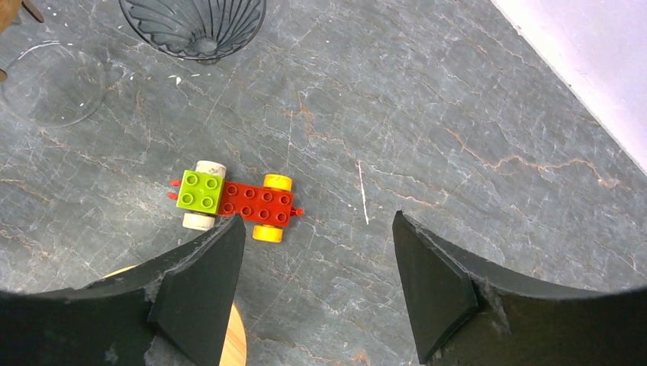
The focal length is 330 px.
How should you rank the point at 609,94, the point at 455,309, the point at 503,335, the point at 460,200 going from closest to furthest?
1. the point at 503,335
2. the point at 455,309
3. the point at 460,200
4. the point at 609,94

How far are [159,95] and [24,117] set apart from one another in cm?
11.4

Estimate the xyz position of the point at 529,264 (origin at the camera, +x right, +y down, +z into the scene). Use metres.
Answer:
(0.247, 0.096, 0.389)

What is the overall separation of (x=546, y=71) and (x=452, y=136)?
179 millimetres

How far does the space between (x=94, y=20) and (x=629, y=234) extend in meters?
0.671

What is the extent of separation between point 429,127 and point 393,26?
12.9 centimetres

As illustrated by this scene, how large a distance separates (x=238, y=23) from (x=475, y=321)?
30.3 cm

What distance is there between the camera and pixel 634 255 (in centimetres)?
42.6

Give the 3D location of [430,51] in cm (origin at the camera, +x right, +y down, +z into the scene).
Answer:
(13.2, -16.1, 39.7)

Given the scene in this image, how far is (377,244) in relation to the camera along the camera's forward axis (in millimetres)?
350

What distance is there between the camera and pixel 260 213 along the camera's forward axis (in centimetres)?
29.9

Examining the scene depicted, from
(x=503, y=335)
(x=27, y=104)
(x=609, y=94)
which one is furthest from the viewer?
(x=609, y=94)

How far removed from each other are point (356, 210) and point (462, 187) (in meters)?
0.133

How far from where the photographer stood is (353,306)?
1.100 ft

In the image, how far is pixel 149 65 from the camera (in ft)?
1.058

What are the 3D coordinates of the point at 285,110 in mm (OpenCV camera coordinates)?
(-38, -78, 347)

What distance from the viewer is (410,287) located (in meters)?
0.123

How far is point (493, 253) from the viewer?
380mm

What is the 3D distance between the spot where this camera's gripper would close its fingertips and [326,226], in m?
0.192

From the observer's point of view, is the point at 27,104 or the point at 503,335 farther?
the point at 27,104

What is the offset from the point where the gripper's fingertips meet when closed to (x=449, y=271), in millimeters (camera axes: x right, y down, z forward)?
(34, 6, -64)

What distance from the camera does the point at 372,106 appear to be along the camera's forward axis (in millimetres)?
370

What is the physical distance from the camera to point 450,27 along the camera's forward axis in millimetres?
409

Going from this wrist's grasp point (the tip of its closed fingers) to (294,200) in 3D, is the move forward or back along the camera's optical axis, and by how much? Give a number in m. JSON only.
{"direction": "forward", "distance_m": 0.187}

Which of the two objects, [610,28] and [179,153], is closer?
[179,153]

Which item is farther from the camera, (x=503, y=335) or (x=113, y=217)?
(x=113, y=217)

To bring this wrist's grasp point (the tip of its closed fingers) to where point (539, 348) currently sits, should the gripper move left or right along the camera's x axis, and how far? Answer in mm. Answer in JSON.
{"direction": "right", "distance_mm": 38}
